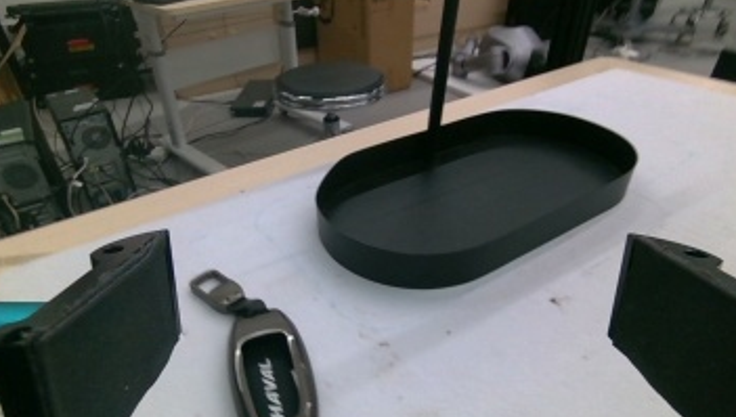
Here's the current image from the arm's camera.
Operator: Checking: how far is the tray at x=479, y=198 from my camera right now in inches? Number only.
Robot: 15.3
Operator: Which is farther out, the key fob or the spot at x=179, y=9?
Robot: spot at x=179, y=9
